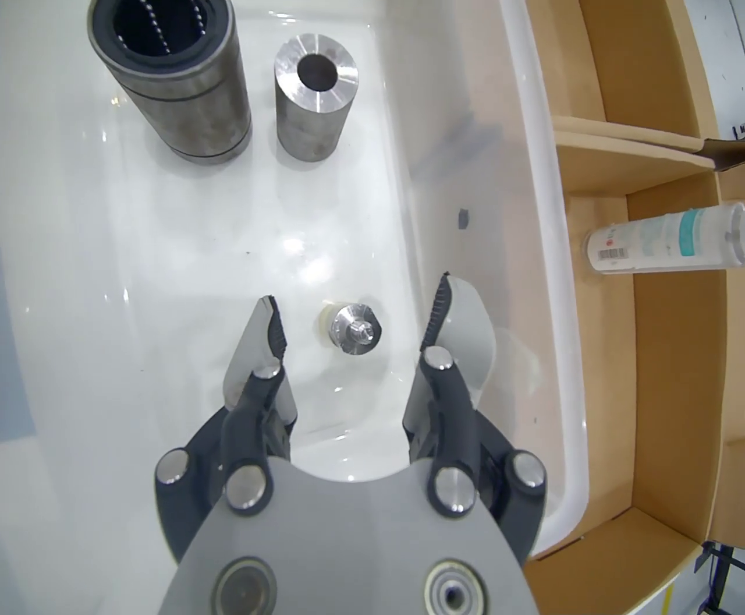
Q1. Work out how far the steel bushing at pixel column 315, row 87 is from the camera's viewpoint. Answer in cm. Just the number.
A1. 13

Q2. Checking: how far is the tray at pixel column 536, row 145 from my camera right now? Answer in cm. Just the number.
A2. 10

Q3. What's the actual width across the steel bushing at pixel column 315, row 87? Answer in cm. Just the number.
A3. 4

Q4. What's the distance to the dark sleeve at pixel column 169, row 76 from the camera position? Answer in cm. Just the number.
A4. 9

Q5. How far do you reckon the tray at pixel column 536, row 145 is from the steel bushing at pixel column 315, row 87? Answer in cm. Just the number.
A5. 11

